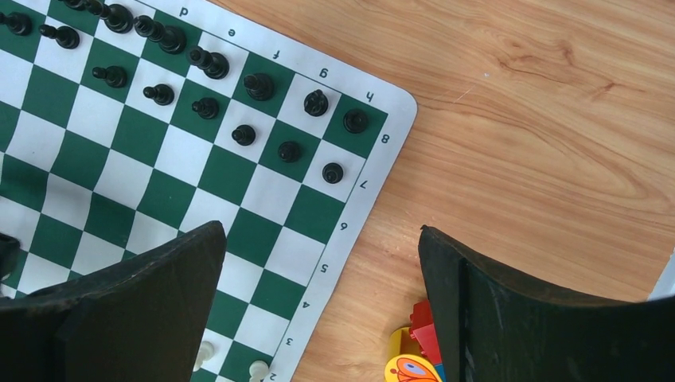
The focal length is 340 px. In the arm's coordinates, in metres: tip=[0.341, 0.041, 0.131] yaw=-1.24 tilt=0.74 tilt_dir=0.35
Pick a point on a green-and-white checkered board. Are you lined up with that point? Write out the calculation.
Green-and-white checkered board: at (125, 170)
Spot straight below the gripper: (330, 192)
Error right in the image ≈ -0.162 m
Error up in the image ≈ 0.019 m
Image right, in the arm's axes = (cos(yaw), sin(yaw)) = (cos(-1.24), sin(-1.24)) = (0.325, -0.946)
Image up, in the arm's axes = (-sin(yaw), cos(yaw)) = (0.946, 0.325)
Move = error right × image right + error up × image up = -0.162 × (0.325, -0.946) + 0.019 × (0.946, 0.325) = (-0.035, 0.159) m
Target = tip + move = (0.341, 0.041) + (-0.035, 0.159) = (0.306, 0.200) m
Length of the move = √((-0.035)² + 0.159²) = 0.163 m
Lined up (within 0.02 m)? 0.163 ≥ 0.02, so no
